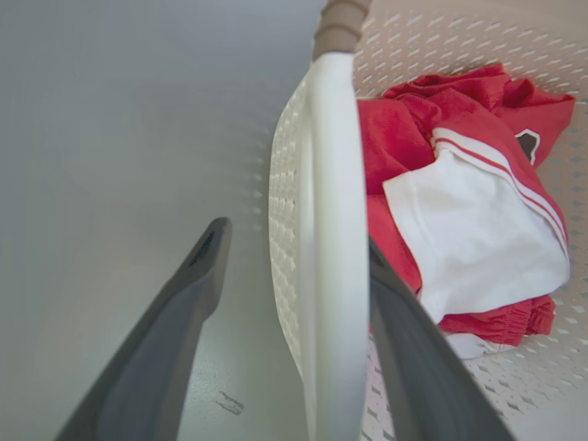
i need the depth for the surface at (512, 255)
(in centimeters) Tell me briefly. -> Measured from the camera, the surface at (512, 255) is 19cm away.
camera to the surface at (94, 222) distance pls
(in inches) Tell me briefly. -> The camera is separated from the surface at (94, 222) by 8in.
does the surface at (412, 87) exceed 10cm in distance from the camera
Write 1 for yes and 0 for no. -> 1
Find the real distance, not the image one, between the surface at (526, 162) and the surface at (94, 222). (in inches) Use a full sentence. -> distance from the surface at (526, 162) to the surface at (94, 222) is roughly 12in
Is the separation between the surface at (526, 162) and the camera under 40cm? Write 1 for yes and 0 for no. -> 1
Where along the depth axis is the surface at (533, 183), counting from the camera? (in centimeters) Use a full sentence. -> From the viewpoint of this photo, the surface at (533, 183) is 19cm away.
